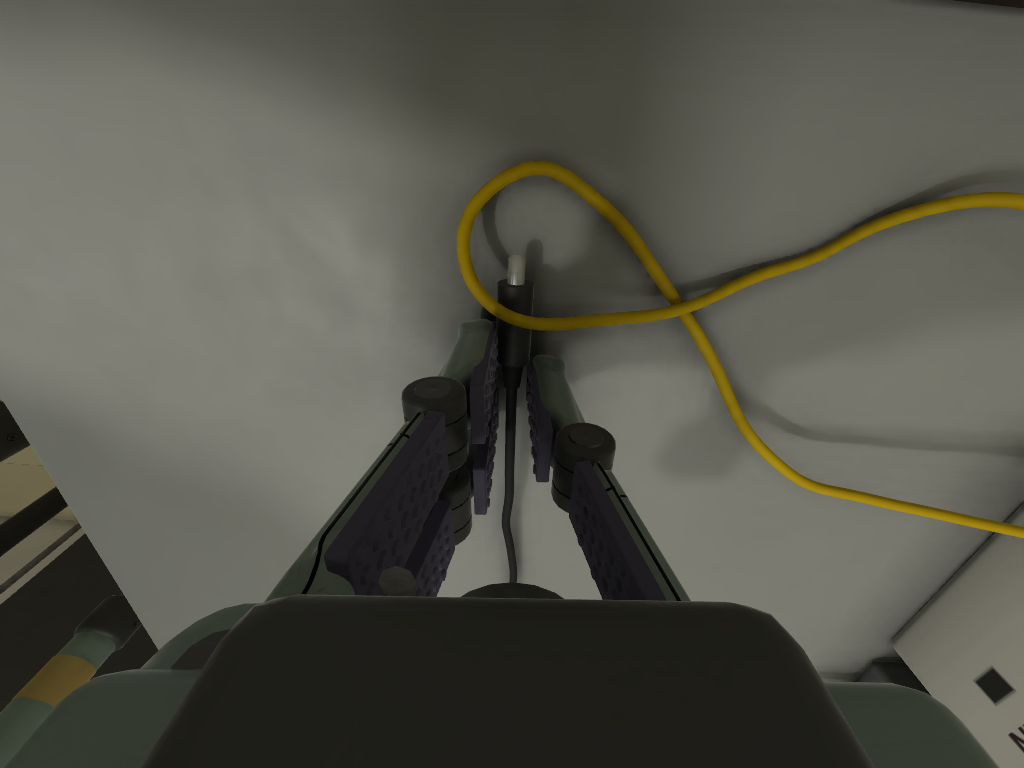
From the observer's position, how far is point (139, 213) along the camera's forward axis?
12.9 centimetres

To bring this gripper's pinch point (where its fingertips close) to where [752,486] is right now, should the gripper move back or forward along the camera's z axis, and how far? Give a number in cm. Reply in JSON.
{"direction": "forward", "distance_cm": 5.1}

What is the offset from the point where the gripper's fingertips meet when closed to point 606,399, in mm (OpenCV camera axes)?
(39, 1, 29)

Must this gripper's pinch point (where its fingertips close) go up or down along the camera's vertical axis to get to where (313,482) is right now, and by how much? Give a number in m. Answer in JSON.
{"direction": "down", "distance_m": 0.041}

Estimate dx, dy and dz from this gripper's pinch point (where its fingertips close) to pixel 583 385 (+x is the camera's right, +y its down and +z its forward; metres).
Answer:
(0.029, -0.005, 0.026)

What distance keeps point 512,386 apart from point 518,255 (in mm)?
46

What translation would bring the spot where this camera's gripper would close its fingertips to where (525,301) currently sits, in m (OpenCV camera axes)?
(0.004, -0.032, -0.007)

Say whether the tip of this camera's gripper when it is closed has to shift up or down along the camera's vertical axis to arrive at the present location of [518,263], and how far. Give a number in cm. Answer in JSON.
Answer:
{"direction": "up", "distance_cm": 4.3}

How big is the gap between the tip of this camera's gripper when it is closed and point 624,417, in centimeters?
5.9

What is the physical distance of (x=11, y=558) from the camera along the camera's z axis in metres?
1.169

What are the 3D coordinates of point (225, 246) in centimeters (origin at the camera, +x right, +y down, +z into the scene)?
(-9.8, -4.7, 13.4)

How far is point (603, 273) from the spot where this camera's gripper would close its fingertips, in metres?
0.055

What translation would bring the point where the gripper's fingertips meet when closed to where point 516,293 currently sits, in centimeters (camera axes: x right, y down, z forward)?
(0.1, -3.4, -1.0)

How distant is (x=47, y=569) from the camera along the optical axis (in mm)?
1150

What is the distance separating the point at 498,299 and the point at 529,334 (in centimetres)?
1.6

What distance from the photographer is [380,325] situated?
0.482 ft

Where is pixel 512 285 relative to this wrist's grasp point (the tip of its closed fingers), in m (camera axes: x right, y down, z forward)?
(0.000, -0.037, -0.008)

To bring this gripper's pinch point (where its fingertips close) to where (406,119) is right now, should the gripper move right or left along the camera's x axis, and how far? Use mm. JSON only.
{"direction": "left", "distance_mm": 31}

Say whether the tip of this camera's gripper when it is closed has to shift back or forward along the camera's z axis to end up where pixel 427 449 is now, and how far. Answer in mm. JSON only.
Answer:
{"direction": "back", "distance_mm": 56}
